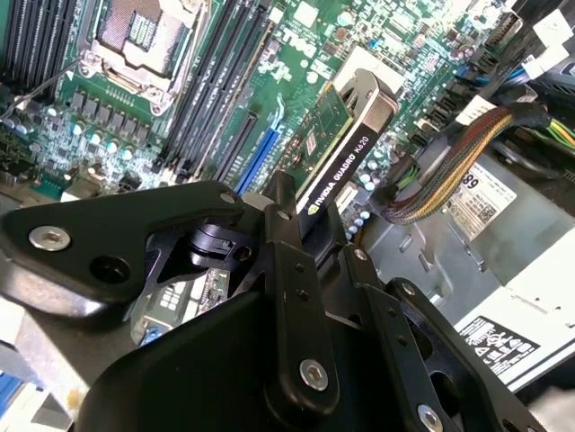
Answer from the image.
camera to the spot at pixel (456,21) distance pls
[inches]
9.8 inches
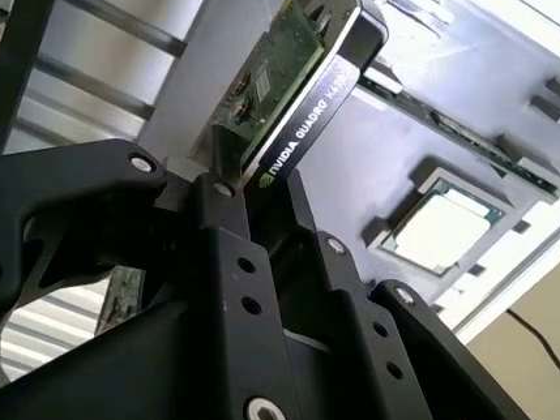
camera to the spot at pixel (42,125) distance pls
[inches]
10.5 inches
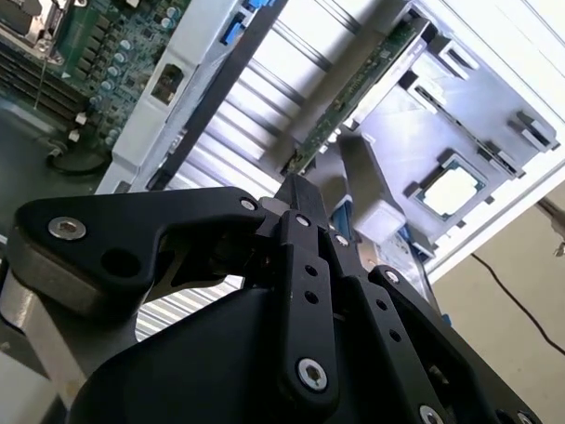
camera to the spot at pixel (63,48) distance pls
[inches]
12.2 inches
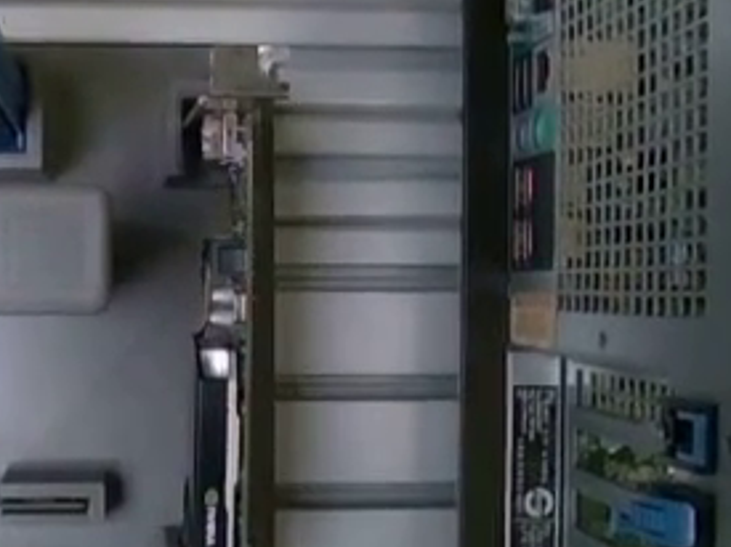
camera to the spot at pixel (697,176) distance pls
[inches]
10.0 inches
